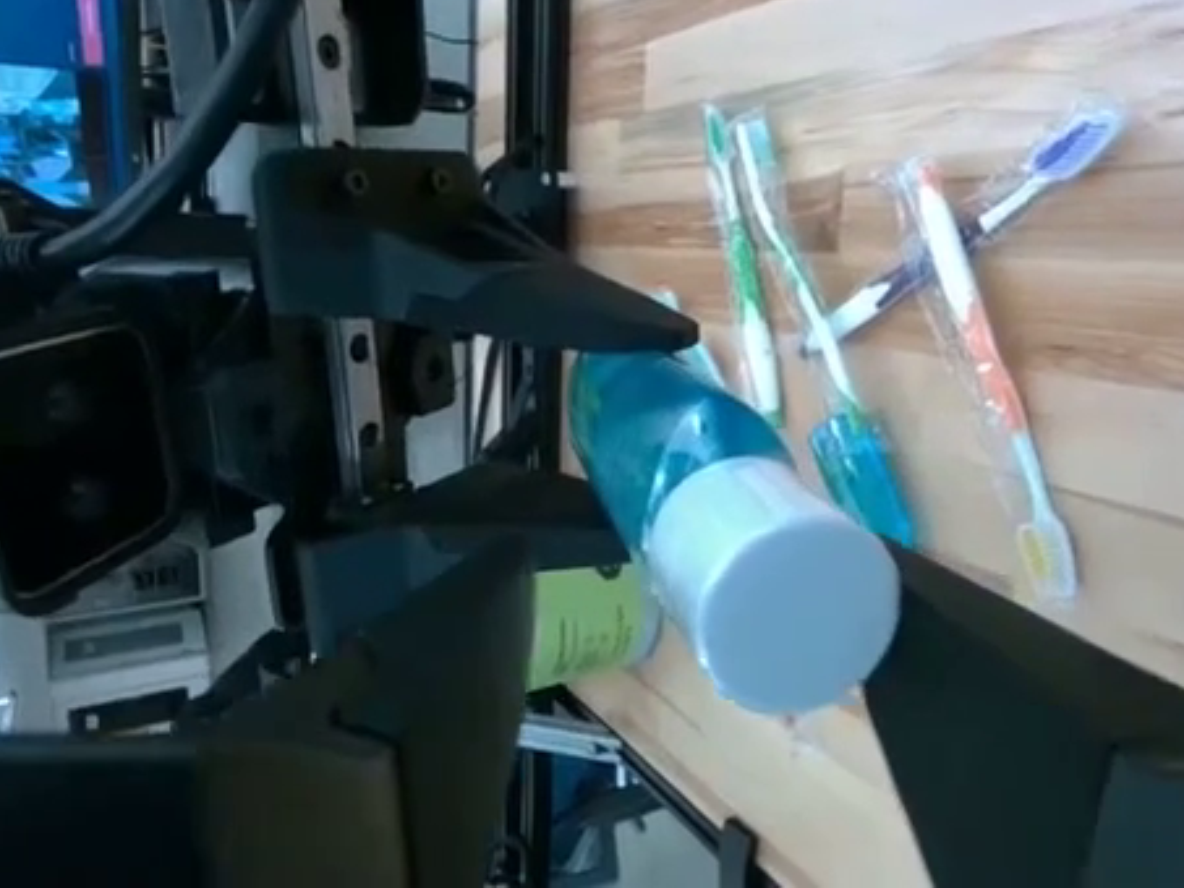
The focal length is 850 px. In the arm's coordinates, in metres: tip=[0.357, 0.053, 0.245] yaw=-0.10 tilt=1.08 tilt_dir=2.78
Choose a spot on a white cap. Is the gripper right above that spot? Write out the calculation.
White cap: pixel (780, 599)
Where the gripper would land: (692, 564)
Error right in the image ≈ 0.024 m
Error up in the image ≈ 0.003 m
Image right, in the arm's axes = (cos(yaw), sin(yaw)) = (cos(-0.10), sin(-0.10)) = (0.995, -0.100)
Image up, in the arm's axes = (-sin(yaw), cos(yaw)) = (0.100, 0.995)
Move = error right * image right + error up * image up = 0.024 * (0.995, -0.100) + 0.003 * (0.100, 0.995) = (0.024, 0.001) m
Target = tip + move = (0.357, 0.053) + (0.024, 0.001) = (0.381, 0.054) m
Distance to move = sqrt(0.024^2 + 0.001^2) = 0.024 m
Lined up (within 0.02 m)? 0.024 >= 0.02, so no
